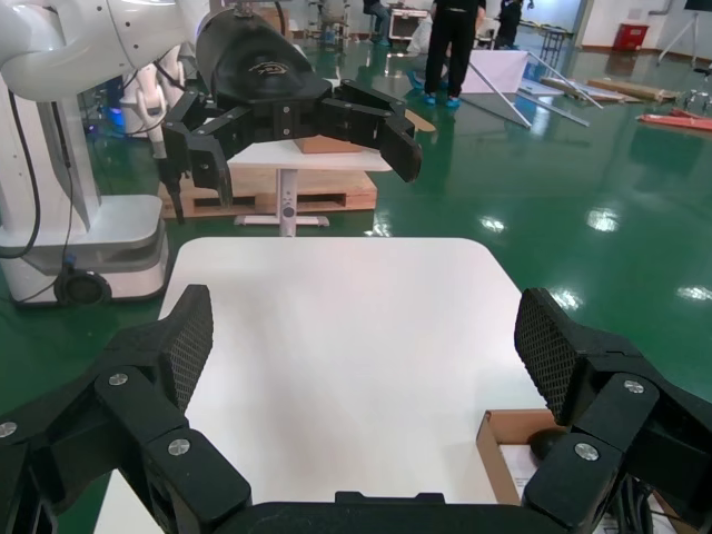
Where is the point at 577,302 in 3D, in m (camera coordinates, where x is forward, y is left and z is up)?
(2.103, -0.947, -0.150)

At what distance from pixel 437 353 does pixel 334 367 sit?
0.472 ft

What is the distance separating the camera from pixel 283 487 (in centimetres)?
50.3

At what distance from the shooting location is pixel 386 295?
0.780 m

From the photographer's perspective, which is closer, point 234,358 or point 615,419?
point 615,419

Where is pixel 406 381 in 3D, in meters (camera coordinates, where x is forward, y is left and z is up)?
(0.628, -0.065, -0.147)

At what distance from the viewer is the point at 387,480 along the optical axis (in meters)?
0.511

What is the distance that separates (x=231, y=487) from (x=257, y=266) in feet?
2.600

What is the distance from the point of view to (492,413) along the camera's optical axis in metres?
0.518

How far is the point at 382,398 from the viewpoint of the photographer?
23.69 inches

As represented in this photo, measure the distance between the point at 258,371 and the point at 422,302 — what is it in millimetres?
277

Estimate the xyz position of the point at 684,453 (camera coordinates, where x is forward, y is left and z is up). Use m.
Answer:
(0.094, -0.063, -0.036)

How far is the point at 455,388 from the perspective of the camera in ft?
2.024

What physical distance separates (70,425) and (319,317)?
0.643 metres

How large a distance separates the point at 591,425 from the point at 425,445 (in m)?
0.490

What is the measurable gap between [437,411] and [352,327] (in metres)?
0.185

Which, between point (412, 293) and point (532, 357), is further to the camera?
point (412, 293)

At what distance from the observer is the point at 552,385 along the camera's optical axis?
0.130m

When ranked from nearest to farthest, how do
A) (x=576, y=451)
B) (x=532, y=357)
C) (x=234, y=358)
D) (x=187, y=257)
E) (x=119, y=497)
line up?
(x=576, y=451), (x=532, y=357), (x=119, y=497), (x=234, y=358), (x=187, y=257)

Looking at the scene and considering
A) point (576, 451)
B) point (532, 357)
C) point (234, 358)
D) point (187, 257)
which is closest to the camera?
point (576, 451)

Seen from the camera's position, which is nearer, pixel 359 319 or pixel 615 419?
pixel 615 419

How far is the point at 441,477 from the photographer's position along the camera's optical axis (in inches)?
20.22

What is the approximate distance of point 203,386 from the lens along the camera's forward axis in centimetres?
61.4
